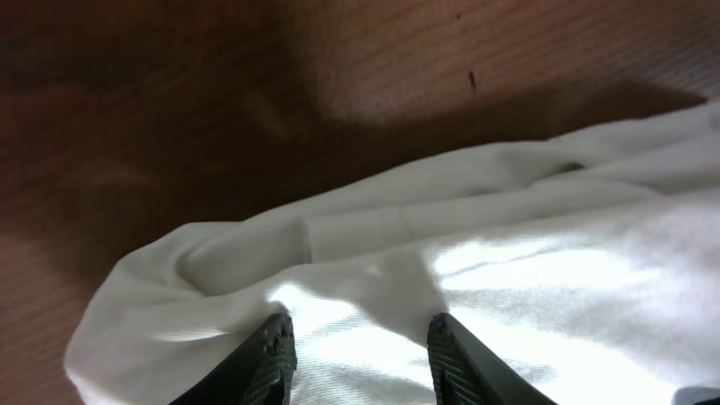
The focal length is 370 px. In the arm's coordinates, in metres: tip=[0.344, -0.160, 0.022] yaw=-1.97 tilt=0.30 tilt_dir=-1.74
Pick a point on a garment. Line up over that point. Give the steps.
Garment: at (541, 237)
Where the gripper would land: (352, 315)
Gap right in the picture ≈ 0.057 m
Gap up in the picture ≈ 0.017 m
Picture right, in the arm's axes = (cos(yaw), sin(yaw)) = (cos(-1.97), sin(-1.97)) = (-0.389, -0.921)
Picture up, in the arm's axes = (-sin(yaw), cos(yaw)) = (0.921, -0.389)
Move = gap right · picture right + gap up · picture up = 0.057 · (-0.389, -0.921) + 0.017 · (0.921, -0.389) = (-0.007, -0.059) m
Goal = tip + move = (0.344, -0.160) + (-0.007, -0.059) = (0.337, -0.219) m
Distance to move = √((-0.007)² + (-0.059)²) = 0.059 m
Lined up before moving (within 0.02 m)? 0.059 ≥ 0.02, so no
